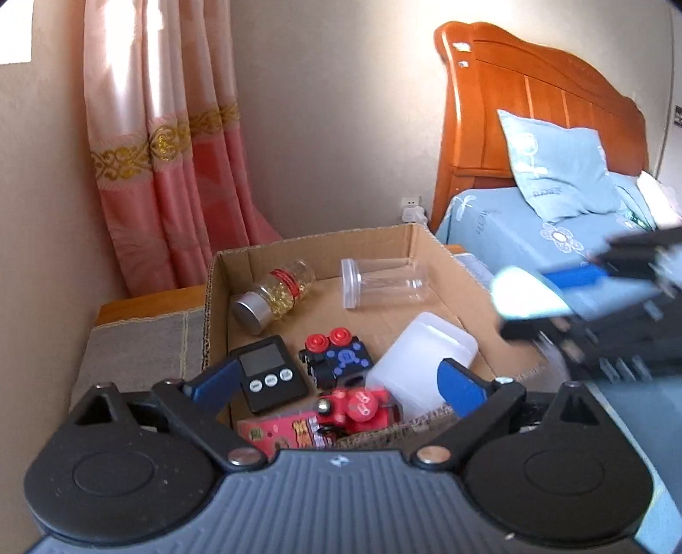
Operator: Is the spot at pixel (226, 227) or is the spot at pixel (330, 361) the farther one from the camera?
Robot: The spot at pixel (226, 227)
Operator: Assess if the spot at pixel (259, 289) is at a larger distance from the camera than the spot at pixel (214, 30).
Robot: No
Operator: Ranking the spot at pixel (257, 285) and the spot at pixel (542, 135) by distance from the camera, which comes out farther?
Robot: The spot at pixel (542, 135)
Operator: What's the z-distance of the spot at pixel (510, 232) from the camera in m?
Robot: Around 0.796 m
